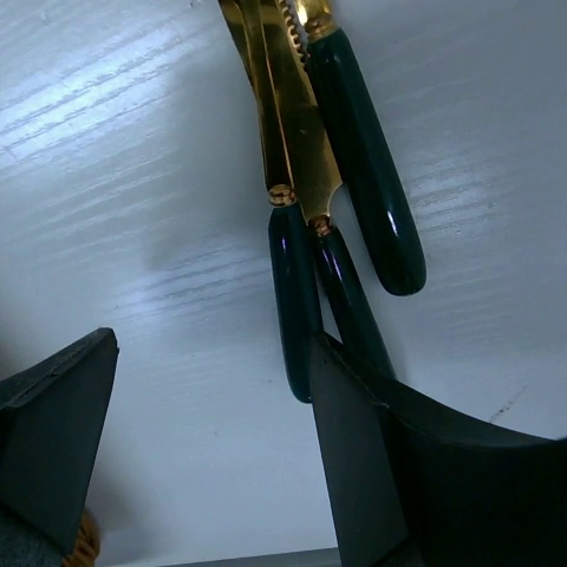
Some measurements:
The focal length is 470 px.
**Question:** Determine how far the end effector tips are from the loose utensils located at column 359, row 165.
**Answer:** about 6.9cm

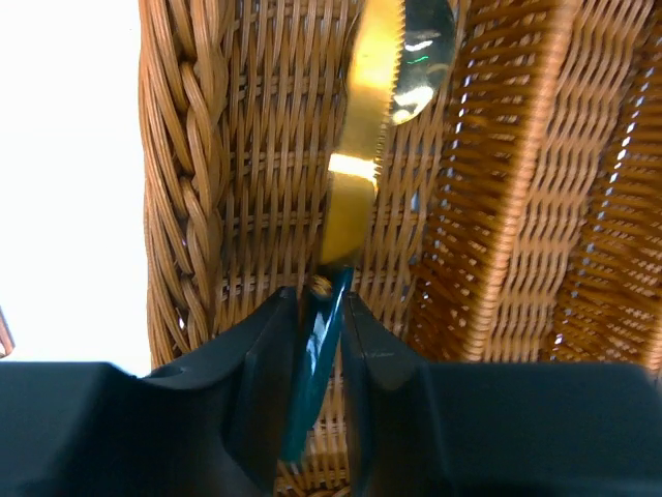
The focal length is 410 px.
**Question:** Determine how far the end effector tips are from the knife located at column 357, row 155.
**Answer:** about 5.4cm

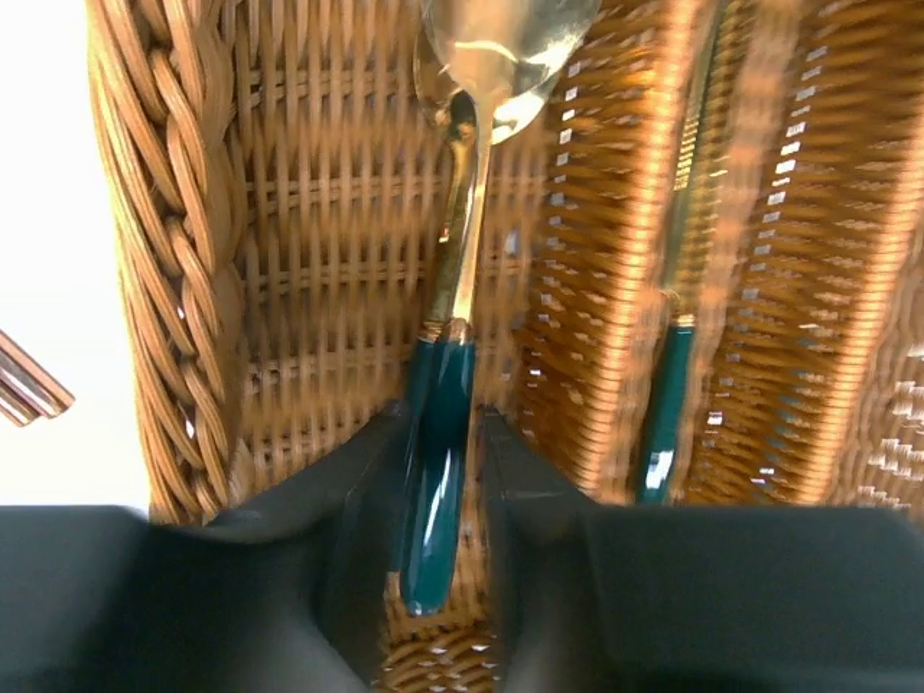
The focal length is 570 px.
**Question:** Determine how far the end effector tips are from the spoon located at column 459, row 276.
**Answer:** about 3.7cm

